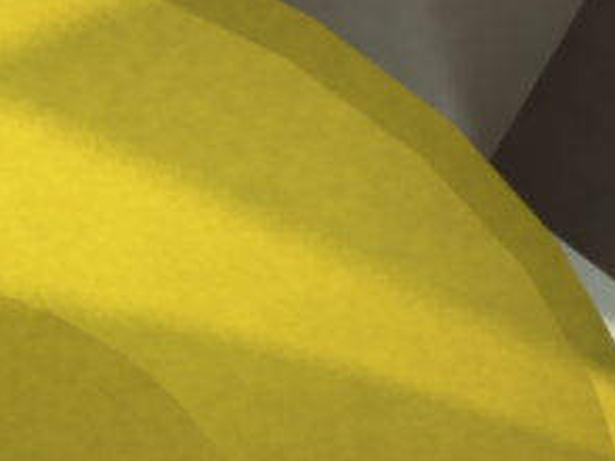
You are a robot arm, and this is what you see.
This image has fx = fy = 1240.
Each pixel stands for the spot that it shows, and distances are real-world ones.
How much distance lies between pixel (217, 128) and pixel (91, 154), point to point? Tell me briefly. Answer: The real-world distance between pixel (217, 128) and pixel (91, 154) is approximately 0.010m.
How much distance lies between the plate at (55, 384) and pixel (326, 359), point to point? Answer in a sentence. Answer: The real-world distance between the plate at (55, 384) and pixel (326, 359) is approximately 0.023m.
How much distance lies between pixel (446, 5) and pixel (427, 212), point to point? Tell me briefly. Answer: The real-world distance between pixel (446, 5) and pixel (427, 212) is approximately 0.025m.
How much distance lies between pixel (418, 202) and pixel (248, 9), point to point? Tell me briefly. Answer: The real-world distance between pixel (418, 202) and pixel (248, 9) is approximately 0.019m.
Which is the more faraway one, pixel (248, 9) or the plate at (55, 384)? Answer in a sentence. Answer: Of pixel (248, 9) and the plate at (55, 384), the one farther from the camera is the plate at (55, 384).
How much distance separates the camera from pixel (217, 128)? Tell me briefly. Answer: The camera sees pixel (217, 128) at a depth of 0.085m.
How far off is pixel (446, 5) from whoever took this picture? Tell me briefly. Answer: The z-distance from the camera to pixel (446, 5) is 0.105m.
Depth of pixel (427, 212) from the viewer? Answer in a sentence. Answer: From where the picture was taken, pixel (427, 212) is about 0.087m away.
